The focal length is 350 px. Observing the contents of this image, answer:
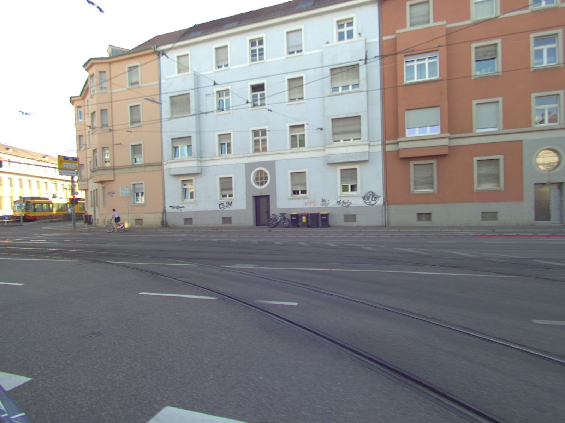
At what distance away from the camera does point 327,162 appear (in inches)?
961

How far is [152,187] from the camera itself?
30068 millimetres

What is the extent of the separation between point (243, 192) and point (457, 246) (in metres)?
17.8

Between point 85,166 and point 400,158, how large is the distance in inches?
1412

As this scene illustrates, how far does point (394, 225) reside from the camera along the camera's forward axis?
23.6 m

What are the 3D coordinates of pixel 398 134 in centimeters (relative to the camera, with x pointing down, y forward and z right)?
(-492, 2340, 757)

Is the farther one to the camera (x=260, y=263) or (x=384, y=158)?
(x=384, y=158)

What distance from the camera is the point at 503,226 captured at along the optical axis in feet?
71.0

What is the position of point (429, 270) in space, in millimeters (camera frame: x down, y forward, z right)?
(1235, 7646, 3113)

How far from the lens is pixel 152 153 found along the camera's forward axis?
2997 cm

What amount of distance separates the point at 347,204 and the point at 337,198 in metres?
0.87

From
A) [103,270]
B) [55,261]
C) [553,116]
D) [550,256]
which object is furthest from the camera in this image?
[553,116]

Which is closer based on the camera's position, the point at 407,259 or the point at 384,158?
the point at 407,259

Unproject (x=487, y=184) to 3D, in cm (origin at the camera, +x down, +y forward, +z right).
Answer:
(-159, 2206, 1246)

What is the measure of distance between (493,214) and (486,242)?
396 inches

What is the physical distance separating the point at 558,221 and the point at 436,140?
821 cm

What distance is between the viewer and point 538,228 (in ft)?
66.2

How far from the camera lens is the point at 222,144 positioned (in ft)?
92.0

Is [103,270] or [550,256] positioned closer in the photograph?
[103,270]

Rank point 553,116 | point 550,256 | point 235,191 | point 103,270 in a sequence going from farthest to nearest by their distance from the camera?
point 235,191 > point 553,116 > point 550,256 > point 103,270

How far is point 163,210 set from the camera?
97.6 feet

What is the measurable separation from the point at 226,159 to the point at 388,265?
68.4 feet

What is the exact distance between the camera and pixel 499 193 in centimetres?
2170
